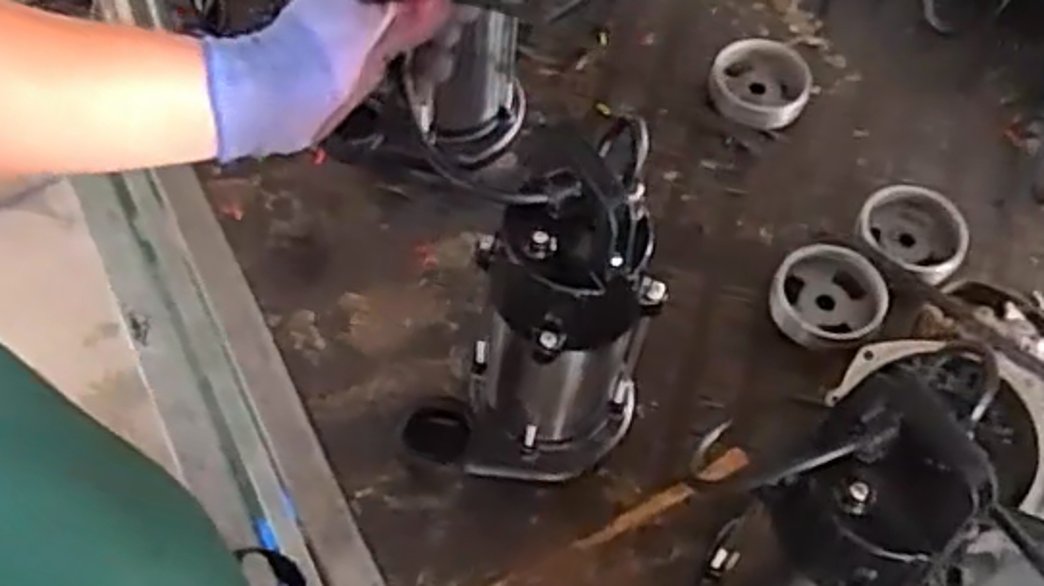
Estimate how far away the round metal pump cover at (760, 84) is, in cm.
100.2
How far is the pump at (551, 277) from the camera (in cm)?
67.7
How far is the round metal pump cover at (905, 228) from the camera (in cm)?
92.3
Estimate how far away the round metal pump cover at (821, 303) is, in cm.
89.0
